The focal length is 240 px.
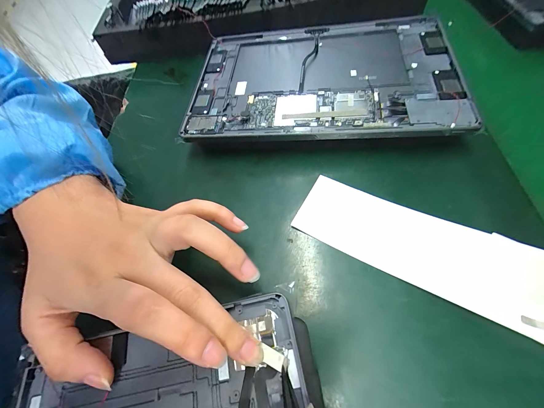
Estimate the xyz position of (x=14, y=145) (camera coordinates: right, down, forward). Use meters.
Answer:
(-0.170, -0.039, 0.161)

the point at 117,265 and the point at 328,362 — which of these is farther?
the point at 328,362

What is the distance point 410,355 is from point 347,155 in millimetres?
154

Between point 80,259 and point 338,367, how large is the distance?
0.563 feet

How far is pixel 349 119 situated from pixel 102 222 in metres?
0.208

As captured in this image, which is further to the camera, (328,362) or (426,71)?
(426,71)

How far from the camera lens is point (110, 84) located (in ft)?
1.881

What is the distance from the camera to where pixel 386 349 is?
156 mm

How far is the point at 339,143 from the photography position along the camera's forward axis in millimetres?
215

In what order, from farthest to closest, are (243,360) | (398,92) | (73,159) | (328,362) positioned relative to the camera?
(398,92), (73,159), (328,362), (243,360)

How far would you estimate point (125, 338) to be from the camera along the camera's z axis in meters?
0.154

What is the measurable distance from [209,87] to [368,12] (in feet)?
0.782

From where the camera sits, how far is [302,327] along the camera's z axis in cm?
15.1

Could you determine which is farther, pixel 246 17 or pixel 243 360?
pixel 246 17

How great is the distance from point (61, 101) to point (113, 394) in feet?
0.894

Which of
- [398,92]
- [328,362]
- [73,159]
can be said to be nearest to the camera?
[328,362]

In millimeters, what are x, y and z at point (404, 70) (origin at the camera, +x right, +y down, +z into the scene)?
(129, -130, 236)

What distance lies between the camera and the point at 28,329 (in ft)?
0.453

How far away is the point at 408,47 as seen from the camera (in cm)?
25.3

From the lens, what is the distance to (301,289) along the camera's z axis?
0.180 m

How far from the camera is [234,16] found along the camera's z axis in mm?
302

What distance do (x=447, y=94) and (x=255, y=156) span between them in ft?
0.582

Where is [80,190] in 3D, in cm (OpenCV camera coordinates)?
(-14.0, -1.0, 17.8)
